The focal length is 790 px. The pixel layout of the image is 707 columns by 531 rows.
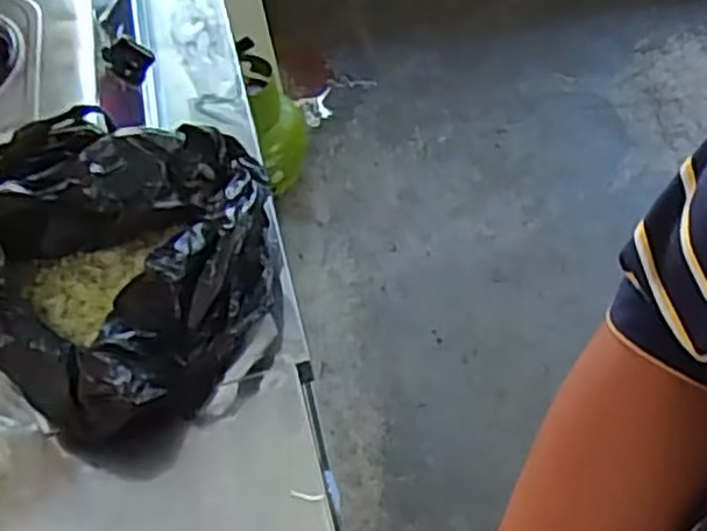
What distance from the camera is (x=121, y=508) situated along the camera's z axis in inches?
25.14

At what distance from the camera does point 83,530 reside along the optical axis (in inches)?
24.68

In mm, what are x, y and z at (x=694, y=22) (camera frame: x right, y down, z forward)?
(983, -701, 2155)

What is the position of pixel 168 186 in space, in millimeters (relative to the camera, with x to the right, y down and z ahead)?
(-161, -71, 736)

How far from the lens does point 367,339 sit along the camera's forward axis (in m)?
1.60

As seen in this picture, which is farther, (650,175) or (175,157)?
(650,175)

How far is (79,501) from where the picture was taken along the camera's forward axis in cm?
64.9

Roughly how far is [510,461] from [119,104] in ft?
3.03

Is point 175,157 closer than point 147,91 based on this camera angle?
Yes

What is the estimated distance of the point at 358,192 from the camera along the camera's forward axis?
1.83 meters

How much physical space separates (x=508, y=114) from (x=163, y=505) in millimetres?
1476

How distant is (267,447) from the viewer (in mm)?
653

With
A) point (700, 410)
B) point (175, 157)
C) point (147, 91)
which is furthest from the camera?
point (147, 91)

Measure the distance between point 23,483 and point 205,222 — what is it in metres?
0.25

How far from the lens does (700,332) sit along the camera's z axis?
33.9 centimetres

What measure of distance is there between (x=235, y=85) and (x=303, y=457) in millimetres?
477

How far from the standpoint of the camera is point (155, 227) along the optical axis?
75.5 cm

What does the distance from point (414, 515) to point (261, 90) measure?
2.934ft

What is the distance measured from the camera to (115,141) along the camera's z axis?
714 mm

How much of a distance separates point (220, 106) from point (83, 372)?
0.39m

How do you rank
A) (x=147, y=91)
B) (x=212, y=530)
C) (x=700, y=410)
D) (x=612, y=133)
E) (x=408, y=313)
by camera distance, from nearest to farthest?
(x=700, y=410), (x=212, y=530), (x=147, y=91), (x=408, y=313), (x=612, y=133)

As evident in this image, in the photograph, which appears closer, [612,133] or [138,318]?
[138,318]

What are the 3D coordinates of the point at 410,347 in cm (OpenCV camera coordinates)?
(11.8, 16.2, 158.1)
